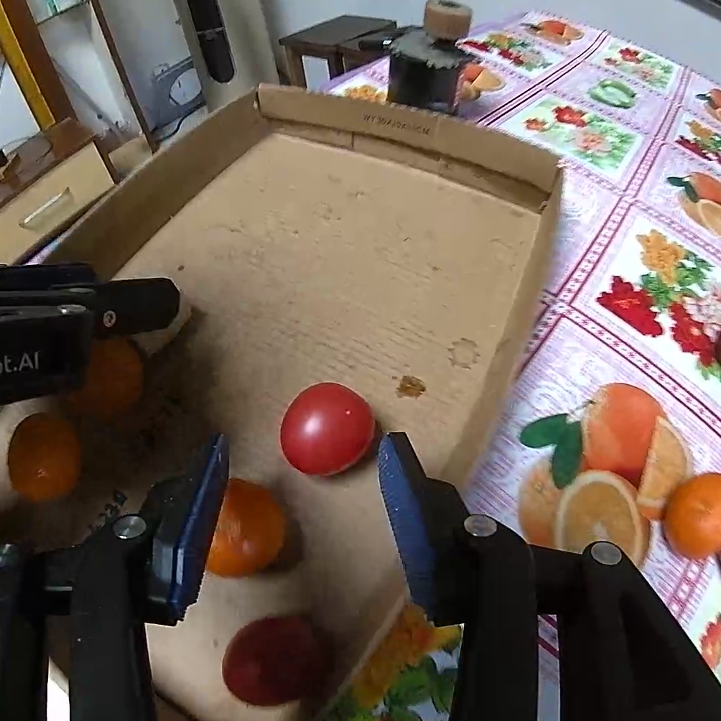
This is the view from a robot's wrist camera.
> To centre the orange at (250,523) in the next shot, should the wrist yaw right or left?
Left
> If the camera had to dodge the orange at (250,523), which way should it dodge, right or left?
Right
